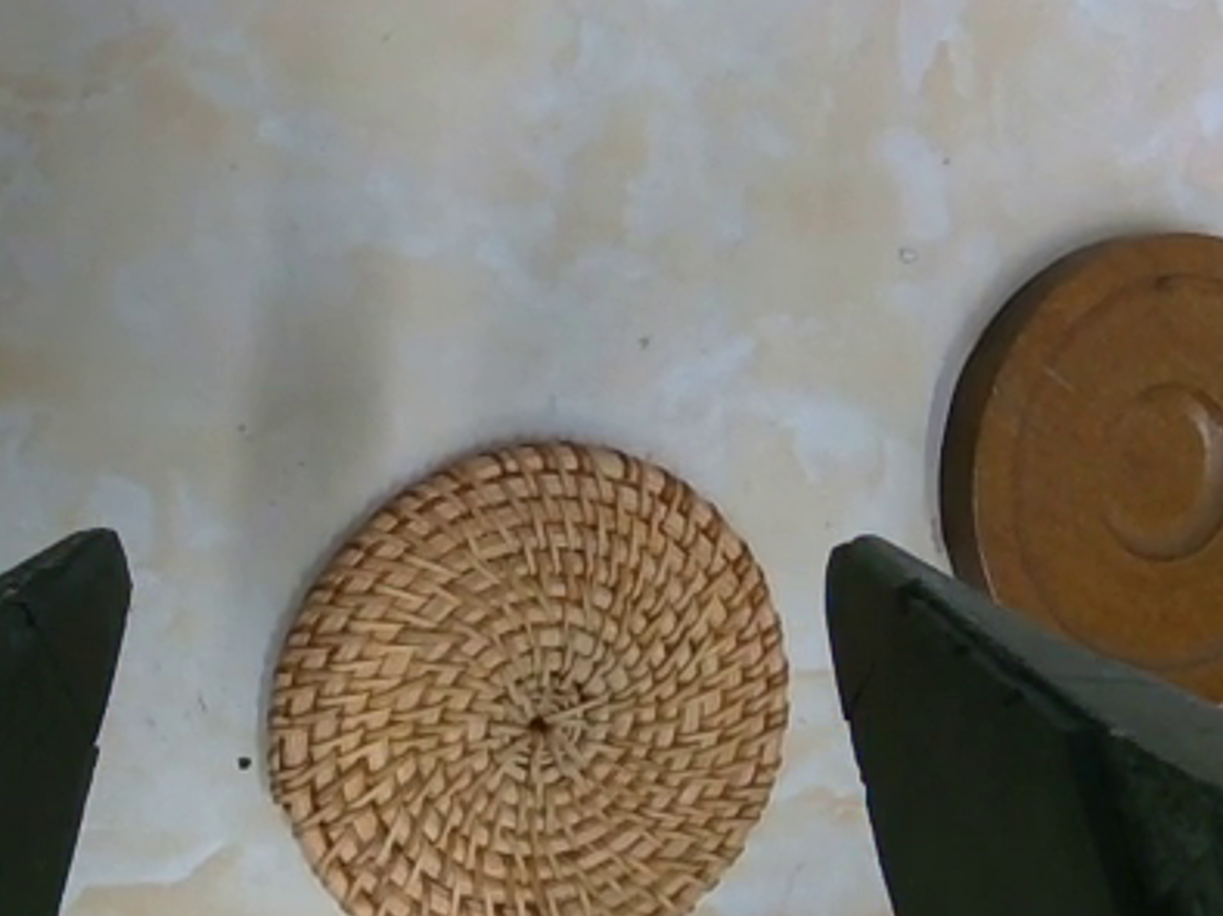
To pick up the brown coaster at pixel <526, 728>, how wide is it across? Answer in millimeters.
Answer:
105 mm.
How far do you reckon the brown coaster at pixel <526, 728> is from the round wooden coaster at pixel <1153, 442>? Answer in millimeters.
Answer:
156 mm.
